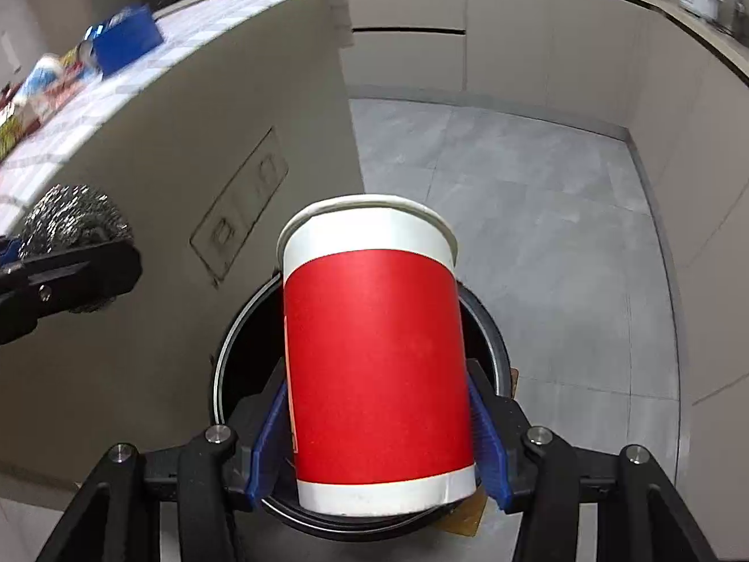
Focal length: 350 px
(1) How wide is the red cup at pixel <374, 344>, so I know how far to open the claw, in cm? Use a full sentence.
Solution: The red cup at pixel <374, 344> is approximately 4.9 centimeters in width.
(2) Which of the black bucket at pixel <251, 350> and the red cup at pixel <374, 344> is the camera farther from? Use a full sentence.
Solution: Between the red cup at pixel <374, 344> and the black bucket at pixel <251, 350>, the one that lies farther from the camera is the black bucket.
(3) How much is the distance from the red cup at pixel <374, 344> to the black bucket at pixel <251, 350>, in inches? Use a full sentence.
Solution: The vector from the red cup at pixel <374, 344> to the black bucket at pixel <251, 350> has a length of 10.2 inches.
